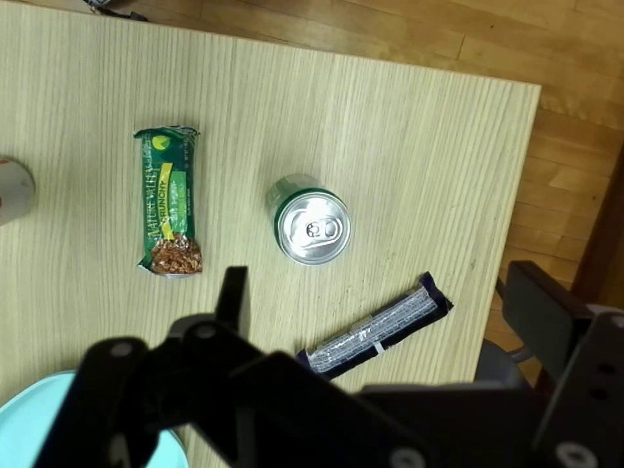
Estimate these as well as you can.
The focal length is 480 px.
**Question:** Which is nearer to us in this shot, the point at column 298, row 318 or the point at column 426, row 438?
**Answer:** the point at column 426, row 438

**Question:** Tell me the distance between the camera and the green can at column 313, row 227. (in mm) No need to be exact.
**Answer:** about 332 mm

**Question:** Depth estimate for the point at column 384, row 424, please. (in mm) No need to be exact.
**Answer:** about 77 mm

**Question:** How far from the green can at column 313, row 227 is the green granola bar at column 170, row 201? (in mm) No need to be exact.
**Answer:** about 138 mm

**Question:** Distance of the teal plate at column 12, row 429 relative to the dark wrapped bar at column 378, row 331? (in mm) No need to be exact.
**Answer:** about 364 mm

**Question:** Give me the range from the camera to the green granola bar at column 170, row 201. (in mm) No need to be exact.
**Answer:** about 396 mm

**Question:** Check whether the distance from the camera to the teal plate at column 12, row 429 exceeds 300 mm. Yes or no?
**Answer:** yes

